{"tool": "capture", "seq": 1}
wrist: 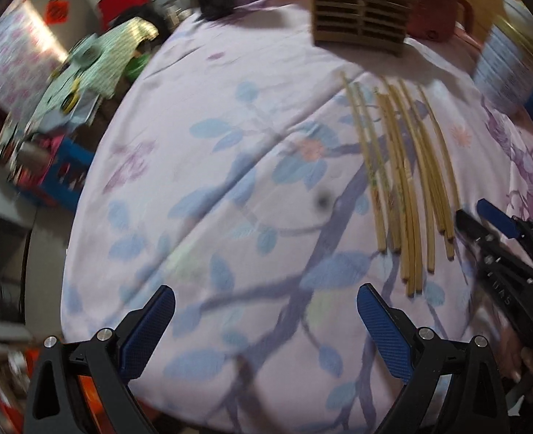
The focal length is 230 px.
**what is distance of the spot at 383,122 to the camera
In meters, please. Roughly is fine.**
Around 0.20 m.

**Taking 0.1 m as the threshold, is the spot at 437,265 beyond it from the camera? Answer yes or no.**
Yes.

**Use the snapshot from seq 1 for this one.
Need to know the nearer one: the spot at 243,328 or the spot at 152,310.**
The spot at 152,310.

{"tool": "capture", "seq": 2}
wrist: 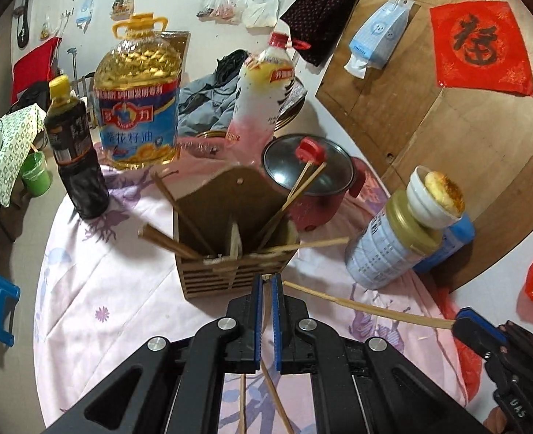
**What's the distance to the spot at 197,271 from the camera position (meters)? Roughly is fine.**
Around 0.25 m.

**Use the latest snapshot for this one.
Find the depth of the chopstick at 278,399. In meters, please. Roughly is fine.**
Around 0.25 m.

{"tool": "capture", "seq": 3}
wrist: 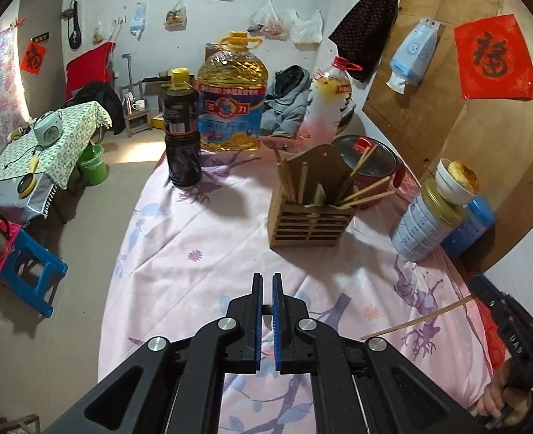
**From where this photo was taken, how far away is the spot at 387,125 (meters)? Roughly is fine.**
Around 0.94 m.

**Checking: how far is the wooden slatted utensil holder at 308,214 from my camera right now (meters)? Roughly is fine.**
Around 0.38 m.

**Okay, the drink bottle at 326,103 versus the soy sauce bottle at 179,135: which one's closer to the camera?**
The soy sauce bottle.

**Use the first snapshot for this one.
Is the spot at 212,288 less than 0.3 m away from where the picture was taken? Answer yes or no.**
Yes.

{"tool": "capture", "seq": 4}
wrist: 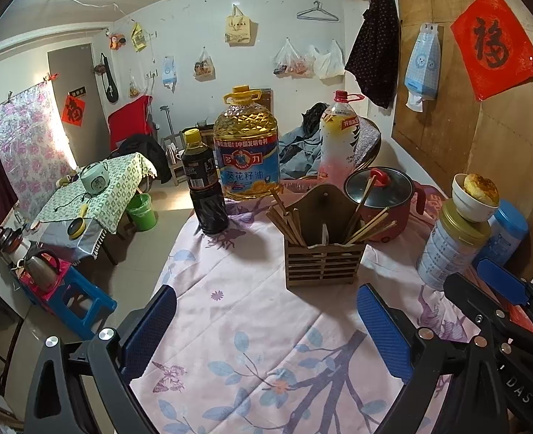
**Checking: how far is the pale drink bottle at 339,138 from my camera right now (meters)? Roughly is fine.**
Around 0.50 m.

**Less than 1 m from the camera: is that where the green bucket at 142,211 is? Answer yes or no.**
No.

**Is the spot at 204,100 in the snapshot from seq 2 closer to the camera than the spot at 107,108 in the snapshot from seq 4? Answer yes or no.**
Yes.

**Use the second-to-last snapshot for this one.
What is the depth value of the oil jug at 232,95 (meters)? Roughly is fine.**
Around 0.43 m.

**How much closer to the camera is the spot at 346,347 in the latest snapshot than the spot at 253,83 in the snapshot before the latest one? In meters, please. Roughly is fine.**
0.09 m.

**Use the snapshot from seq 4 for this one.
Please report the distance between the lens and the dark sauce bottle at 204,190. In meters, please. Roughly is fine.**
Around 0.50 m.

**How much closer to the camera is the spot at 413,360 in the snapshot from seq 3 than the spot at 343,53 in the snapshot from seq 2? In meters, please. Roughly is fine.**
0.50 m.

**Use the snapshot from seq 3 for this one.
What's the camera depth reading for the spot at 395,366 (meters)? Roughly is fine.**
Around 0.05 m.

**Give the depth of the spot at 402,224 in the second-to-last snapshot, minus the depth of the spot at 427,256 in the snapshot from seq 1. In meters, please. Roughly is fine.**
0.32 m.

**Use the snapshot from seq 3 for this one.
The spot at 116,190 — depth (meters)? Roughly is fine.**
Around 1.41 m.

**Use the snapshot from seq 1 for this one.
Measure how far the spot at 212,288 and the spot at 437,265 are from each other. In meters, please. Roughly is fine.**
Around 0.19 m.

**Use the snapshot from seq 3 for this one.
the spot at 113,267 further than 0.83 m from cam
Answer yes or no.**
Yes.

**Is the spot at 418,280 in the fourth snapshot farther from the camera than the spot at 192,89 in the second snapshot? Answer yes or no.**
No.

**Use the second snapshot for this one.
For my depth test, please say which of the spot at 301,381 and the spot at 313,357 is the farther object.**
The spot at 301,381.

